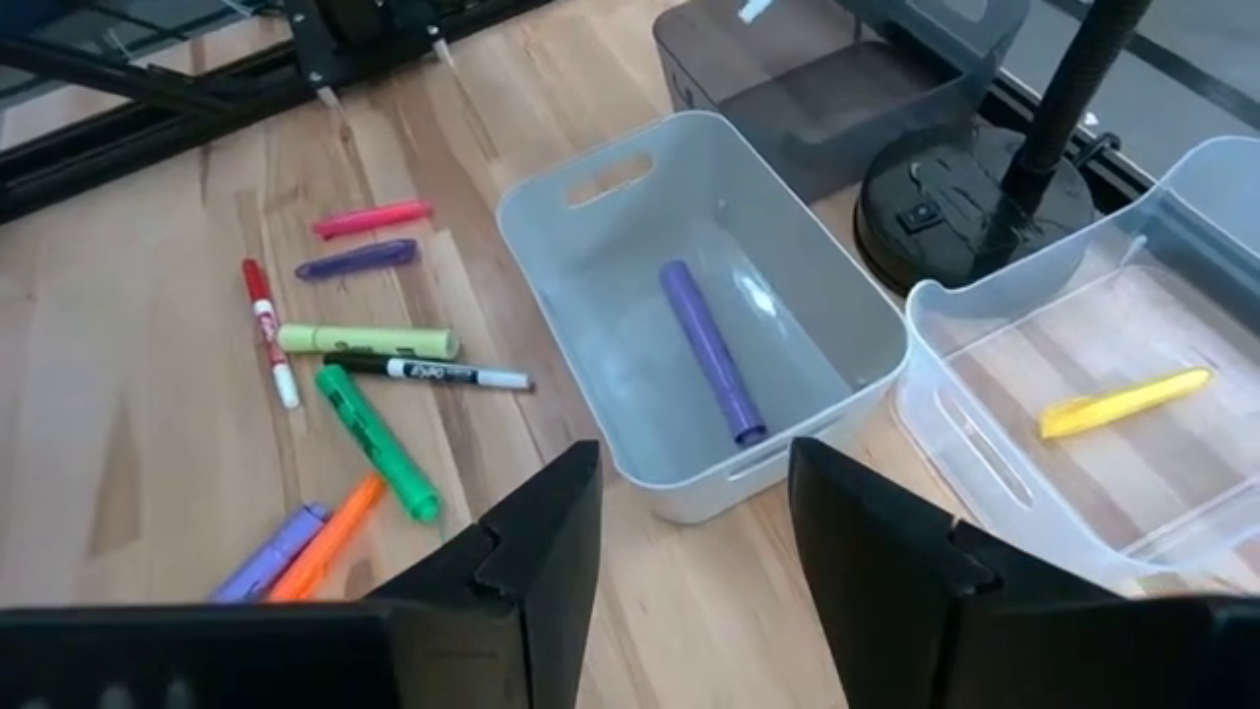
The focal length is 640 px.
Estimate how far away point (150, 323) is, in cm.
44.8
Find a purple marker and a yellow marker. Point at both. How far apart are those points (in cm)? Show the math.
Purple marker: pixel (711, 349), depth ≈ 35.0 cm
Yellow marker: pixel (1123, 402), depth ≈ 30.6 cm
Difference across the image ≈ 19.6 cm
Depth difference = 35.0 - 30.6 = 4.4 cm
Distance = √(difference across the image² + depth difference²) = √(19.6² + 4.4²) = 20.1 cm
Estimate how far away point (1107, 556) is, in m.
0.23
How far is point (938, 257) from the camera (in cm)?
34.7
